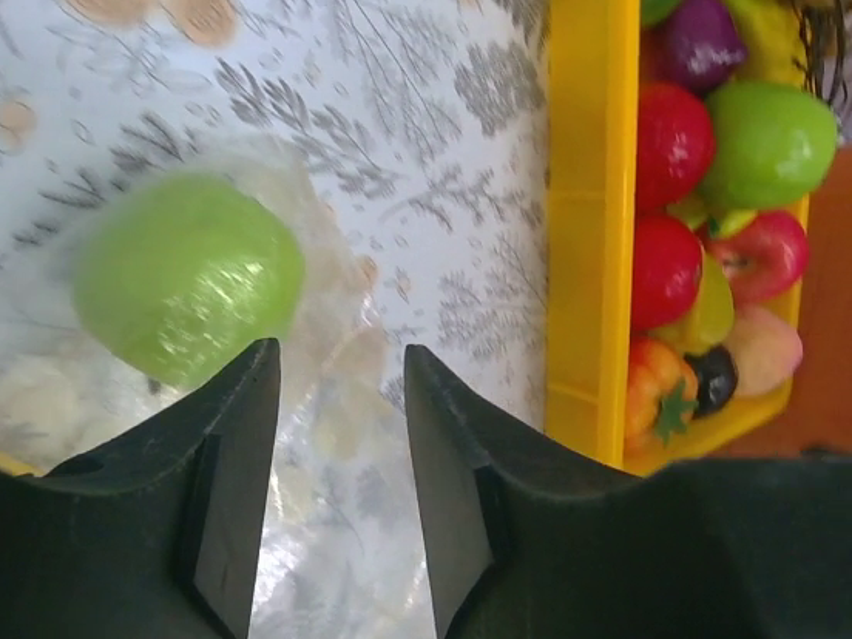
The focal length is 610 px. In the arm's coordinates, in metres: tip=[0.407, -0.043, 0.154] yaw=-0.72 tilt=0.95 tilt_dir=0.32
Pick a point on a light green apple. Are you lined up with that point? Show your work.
Light green apple: at (189, 273)
Spot straight below the gripper: (234, 322)
Offset right in the image ≈ -0.015 m
Offset up in the image ≈ 0.017 m
Image right, in the arm's axes = (cos(yaw), sin(yaw)) = (cos(-0.72), sin(-0.72)) = (0.752, -0.659)
Image up, in the arm's axes = (-sin(yaw), cos(yaw)) = (0.659, 0.752)
Move = offset right * image right + offset up * image up = -0.015 * (0.752, -0.659) + 0.017 * (0.659, 0.752) = (0.000, 0.023) m
New position = tip + move = (0.407, -0.043) + (0.000, 0.023) = (0.407, -0.020) m
Length of the move = sqrt(0.000^2 + 0.023^2) = 0.023 m
Lined up (within 0.02 m)? 0.023 >= 0.02, so no
